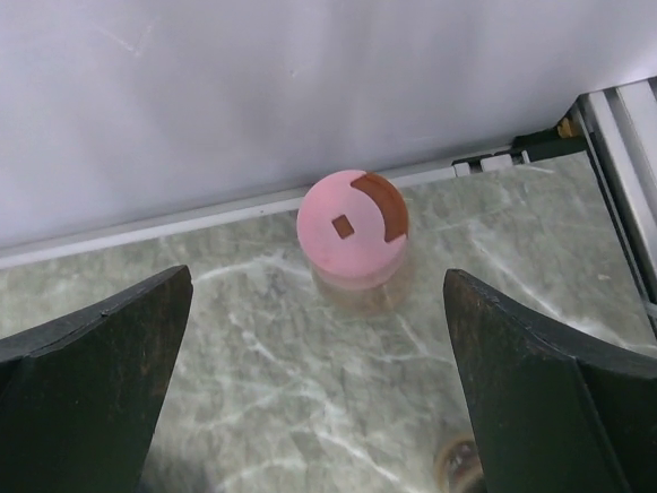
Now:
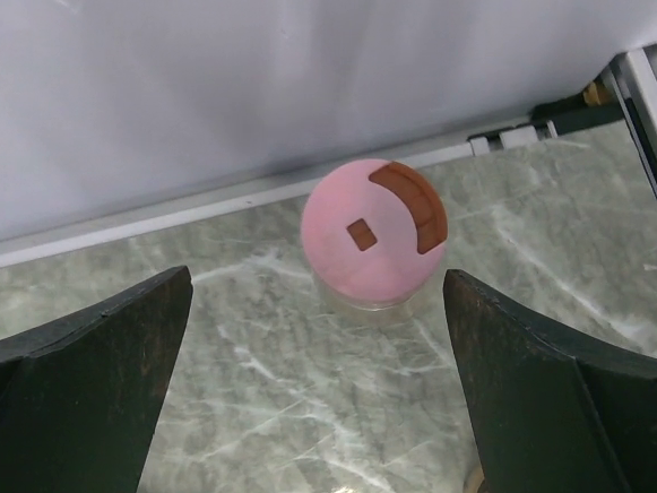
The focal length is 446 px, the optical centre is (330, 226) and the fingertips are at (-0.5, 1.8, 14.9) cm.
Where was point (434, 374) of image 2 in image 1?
[413, 362]
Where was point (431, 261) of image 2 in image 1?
[394, 249]
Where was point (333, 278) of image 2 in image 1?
[320, 260]
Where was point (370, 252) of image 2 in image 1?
[348, 240]
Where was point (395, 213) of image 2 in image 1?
[368, 211]
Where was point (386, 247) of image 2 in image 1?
[360, 236]
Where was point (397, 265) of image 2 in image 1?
[369, 250]
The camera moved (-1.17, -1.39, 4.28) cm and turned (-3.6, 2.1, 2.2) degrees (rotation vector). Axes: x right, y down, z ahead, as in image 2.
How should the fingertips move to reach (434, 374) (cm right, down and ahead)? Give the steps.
Match in image 1: (413, 362)
Lens distortion: small
Corrected for the turn = (413, 362) rotated by (3.6, -2.1, -2.2) degrees = (399, 328)
Parallax in y = 328 − 374 = -46 px
Pixels from centre = 328 − 226 = 102 px
Depth = (focal length × move down − pixels from centre × move ahead) ÷ parallax = (446 × (-1.39) − 102 × 4.28) ÷ (-46) = (-619.94 − 436.56) ÷ (-46) = -1056.5 ÷ (-46) = 23.0 cm
Right of the camera = (x − centre x) × depth ÷ focal length = (434 − 330) × 23.0 ÷ 446 = 5.4 cm
Down from the camera = (y − centre y) × depth ÷ focal length = (374 − 226) × 23.0 ÷ 446 = 7.6 cm
Offset = (right, down, depth) − fingertips = (5.4, 7.6, 23.0) − (-0.5, 1.8, 14.9) = (5.9, 5.8, 8.1) cm
Between the fingers? no
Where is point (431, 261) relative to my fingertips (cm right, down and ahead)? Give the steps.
Match in image 1: (394, 249)
Lens distortion: small
Corrected for the turn = (394, 249) rotated by (3.6, -2.1, -2.2) degrees = (378, 219)
Parallax in x = 378 − 431 = -53 px
Pixels from centre = 378 − 330 = 48 px
Depth = (focal length × move right − pixels from centre × move ahead) ÷ parallax = (446 × (-1.17) − 48 × 4.28) ÷ (-53) = (-521.82 − 205.44) ÷ (-53) = -727.26 ÷ (-53) = 13.7 cm
Right of the camera = (x − centre x) × depth ÷ focal length = (431 − 330) × 13.7 ÷ 446 = 3.1 cm
Down from the camera = (y − centre y) × depth ÷ focal length = (261 − 226) × 13.7 ÷ 446 = 1.1 cm
Offset = (right, down, depth) − fingertips = (3.1, 1.1, 13.7) − (-0.5, 1.8, 14.9) = (3.6, -0.7, -1.2) cm
Between the fingers? maybe
